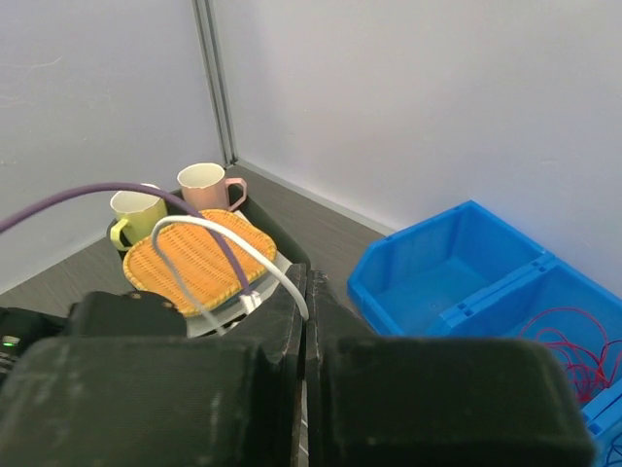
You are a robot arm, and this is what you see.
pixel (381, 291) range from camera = 600 mm
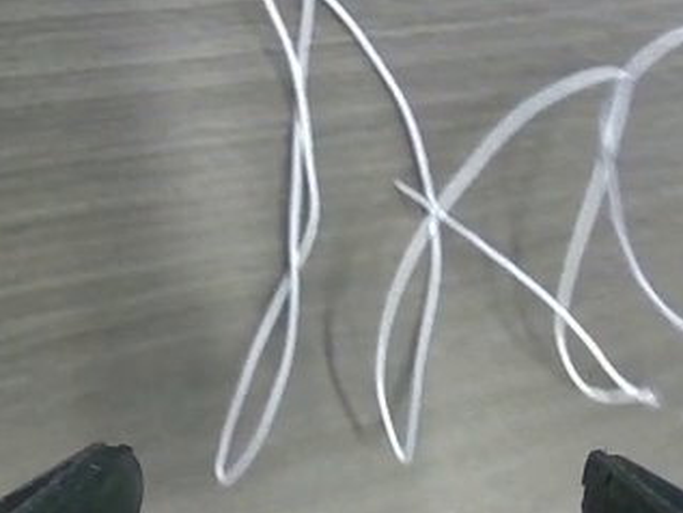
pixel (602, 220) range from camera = 236 mm
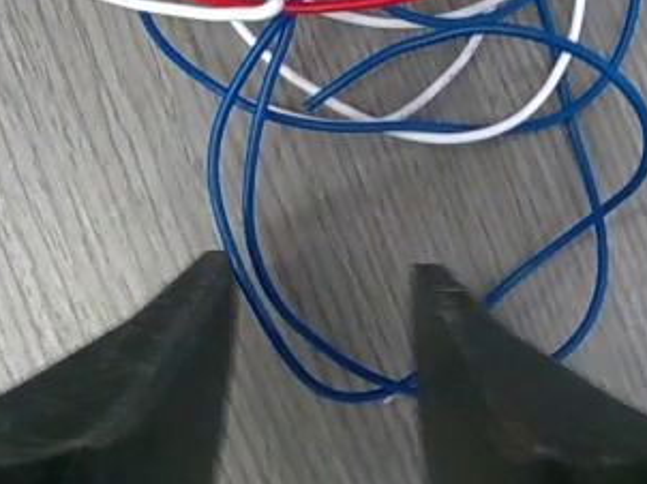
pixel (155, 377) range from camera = 92 mm
